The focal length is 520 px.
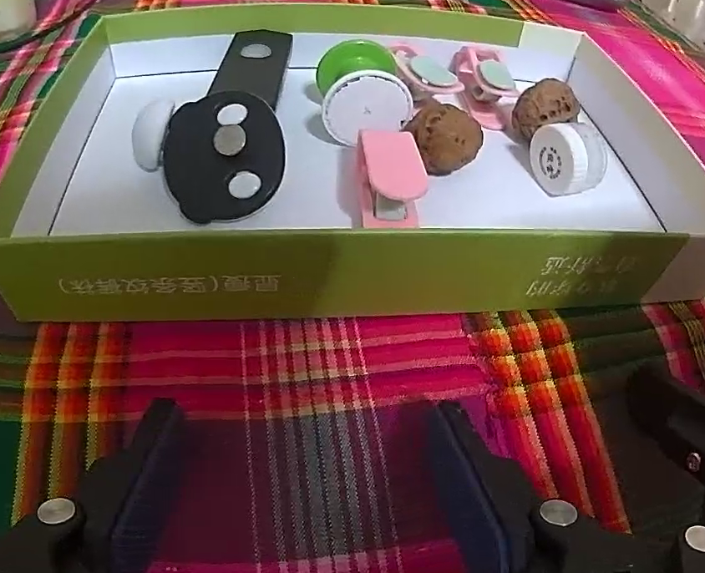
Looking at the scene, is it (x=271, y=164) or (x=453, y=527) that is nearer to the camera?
(x=453, y=527)

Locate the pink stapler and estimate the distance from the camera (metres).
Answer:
[391,176], 0.148 metres

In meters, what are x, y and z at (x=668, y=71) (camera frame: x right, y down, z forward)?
(0.239, -0.156, 0.306)

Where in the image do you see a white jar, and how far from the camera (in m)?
(562, 159), 0.175 m

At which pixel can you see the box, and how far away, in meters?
(349,281), 0.131 meters

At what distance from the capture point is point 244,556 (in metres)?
0.103

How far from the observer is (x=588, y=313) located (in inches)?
6.06

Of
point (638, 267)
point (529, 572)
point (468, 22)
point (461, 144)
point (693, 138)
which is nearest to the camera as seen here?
point (529, 572)

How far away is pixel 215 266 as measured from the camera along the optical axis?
121 mm

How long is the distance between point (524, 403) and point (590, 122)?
6.46 inches

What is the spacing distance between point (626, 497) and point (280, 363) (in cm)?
10.3

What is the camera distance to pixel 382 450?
4.82 inches

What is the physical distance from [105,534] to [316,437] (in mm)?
63

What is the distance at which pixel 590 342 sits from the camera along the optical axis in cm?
14.7

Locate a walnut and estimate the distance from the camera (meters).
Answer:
(445, 140), 0.170 meters

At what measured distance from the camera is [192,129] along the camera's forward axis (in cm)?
15.8

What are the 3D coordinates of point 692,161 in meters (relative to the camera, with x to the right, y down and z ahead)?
(0.134, -0.047, 0.165)

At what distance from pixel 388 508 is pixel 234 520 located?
36 mm

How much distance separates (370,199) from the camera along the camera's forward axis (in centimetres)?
16.2

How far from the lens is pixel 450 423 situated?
10.5 cm

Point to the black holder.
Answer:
(228, 155)

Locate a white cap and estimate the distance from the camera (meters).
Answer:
(150, 134), 0.160 meters

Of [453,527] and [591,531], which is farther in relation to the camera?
[453,527]
